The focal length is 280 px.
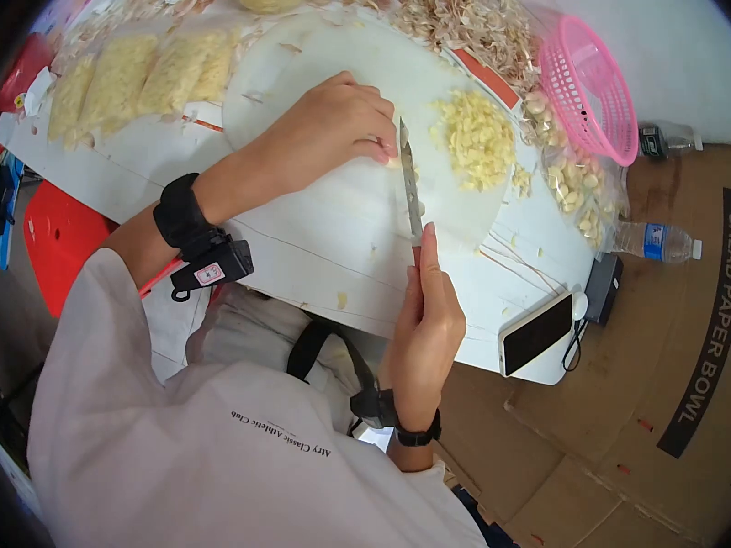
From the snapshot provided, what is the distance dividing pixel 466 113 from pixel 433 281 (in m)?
0.193

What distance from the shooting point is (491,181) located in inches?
11.14

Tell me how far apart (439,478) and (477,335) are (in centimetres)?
19.9

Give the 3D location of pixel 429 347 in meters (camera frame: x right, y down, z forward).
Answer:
(0.050, 0.059, 0.213)

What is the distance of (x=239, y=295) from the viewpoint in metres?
0.370

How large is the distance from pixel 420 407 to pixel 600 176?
16.67 inches

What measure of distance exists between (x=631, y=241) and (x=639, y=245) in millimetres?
27

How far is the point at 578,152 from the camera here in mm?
310

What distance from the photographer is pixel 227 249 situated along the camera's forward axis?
191 millimetres

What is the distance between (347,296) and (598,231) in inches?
16.59

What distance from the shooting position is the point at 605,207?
0.343 m

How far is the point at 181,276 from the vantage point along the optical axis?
194 mm

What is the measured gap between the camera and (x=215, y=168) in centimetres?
17.4

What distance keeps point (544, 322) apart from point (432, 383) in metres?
0.362

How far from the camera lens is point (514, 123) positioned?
0.951ft

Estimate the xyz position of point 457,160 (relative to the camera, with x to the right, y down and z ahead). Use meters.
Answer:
(0.096, -0.121, 0.269)

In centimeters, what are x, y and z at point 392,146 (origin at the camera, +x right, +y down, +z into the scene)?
(2.1, -10.4, 21.0)

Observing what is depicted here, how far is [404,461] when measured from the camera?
284 mm
